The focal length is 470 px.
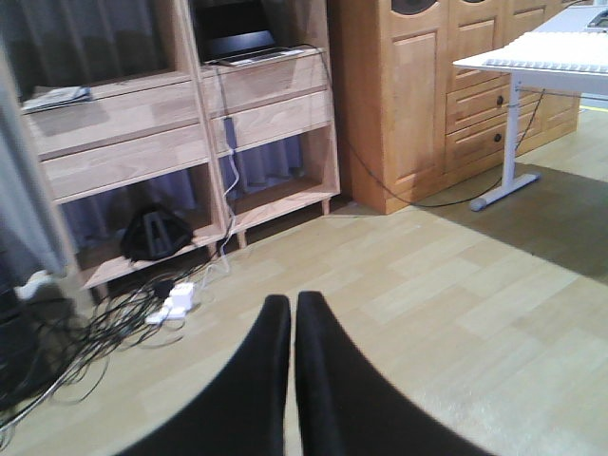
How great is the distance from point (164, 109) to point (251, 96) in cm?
34.4

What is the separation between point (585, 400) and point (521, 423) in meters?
0.186

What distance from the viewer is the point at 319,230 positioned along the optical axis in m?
2.141

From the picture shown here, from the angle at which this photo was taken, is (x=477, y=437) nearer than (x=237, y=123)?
Yes

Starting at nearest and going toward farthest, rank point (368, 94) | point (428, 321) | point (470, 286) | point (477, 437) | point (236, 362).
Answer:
point (236, 362) < point (477, 437) < point (428, 321) < point (470, 286) < point (368, 94)

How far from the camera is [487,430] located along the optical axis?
113.6 cm

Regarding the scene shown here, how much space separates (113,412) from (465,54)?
1.997 metres

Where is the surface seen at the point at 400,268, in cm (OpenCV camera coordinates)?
(41.1, 23.1, 179.5)

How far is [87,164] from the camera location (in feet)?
5.239

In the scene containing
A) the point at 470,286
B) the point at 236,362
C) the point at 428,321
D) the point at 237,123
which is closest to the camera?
the point at 236,362

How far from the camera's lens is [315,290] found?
1.739m

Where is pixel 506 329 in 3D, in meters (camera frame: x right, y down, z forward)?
(0.651, 0.369, 1.441)

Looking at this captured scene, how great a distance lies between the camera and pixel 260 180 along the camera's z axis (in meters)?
2.417

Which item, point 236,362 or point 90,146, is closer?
point 236,362

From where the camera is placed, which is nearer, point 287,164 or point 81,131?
point 81,131

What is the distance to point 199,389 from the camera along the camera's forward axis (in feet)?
4.492

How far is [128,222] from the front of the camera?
209.1cm

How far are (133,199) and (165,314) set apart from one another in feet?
2.030

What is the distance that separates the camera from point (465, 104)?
226.8cm

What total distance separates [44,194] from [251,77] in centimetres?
84.0

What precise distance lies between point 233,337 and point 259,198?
84.0 cm

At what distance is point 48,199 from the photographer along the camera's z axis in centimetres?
157.3

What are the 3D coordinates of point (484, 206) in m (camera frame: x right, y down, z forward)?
(0.878, -0.006, 2.158)
